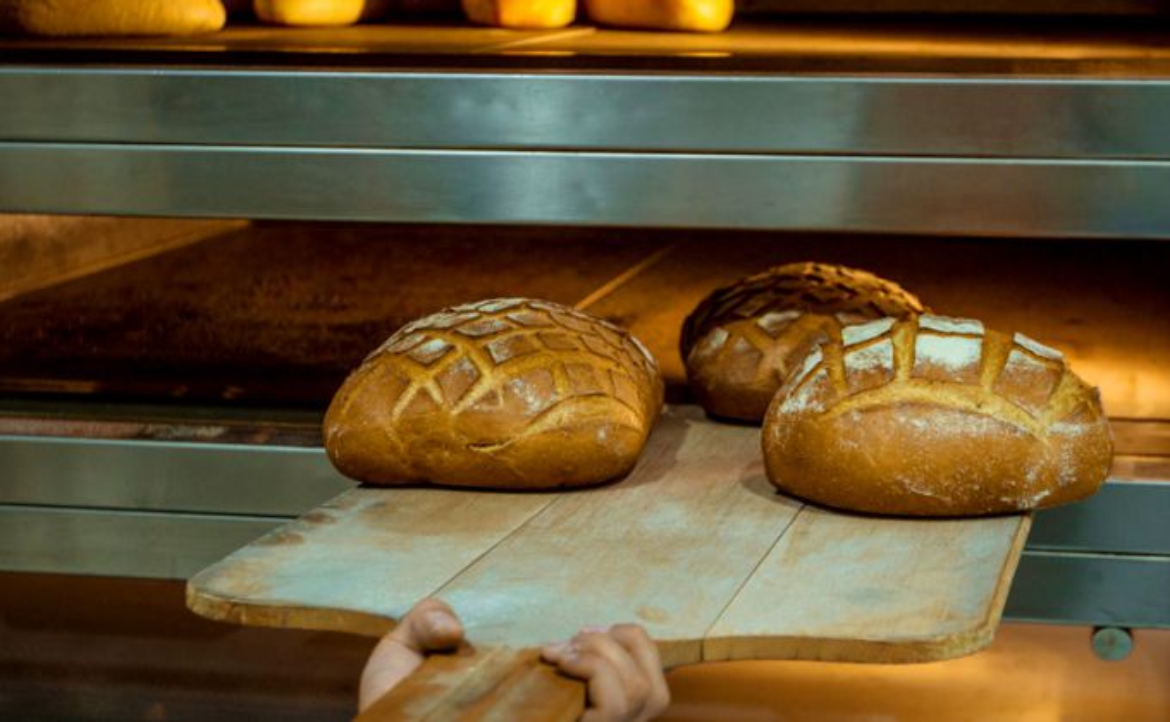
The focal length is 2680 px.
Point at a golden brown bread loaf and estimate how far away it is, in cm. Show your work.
Position in the image: (936, 422)
Endpoints: (768, 418), (1108, 428)
Apparent span = √((1108 - 768)² + (428 - 418)²) = 340 px
True span ≈ 22.1 cm
Distance = focal length × true span / apparent span = 2680 × 22.1 / 340 = 174.2 cm
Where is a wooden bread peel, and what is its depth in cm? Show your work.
Position in the image: (628, 573)
Endpoints: (188, 587), (1014, 566)
Apparent span = √((1014 - 188)² + (587 - 566)²) = 826 px
True span ≈ 50.6 cm
Distance = focal length × true span / apparent span = 2680 × 50.6 / 826 = 164.2 cm
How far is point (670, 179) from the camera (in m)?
1.89
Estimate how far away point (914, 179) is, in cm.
186.3
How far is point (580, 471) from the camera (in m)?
1.79
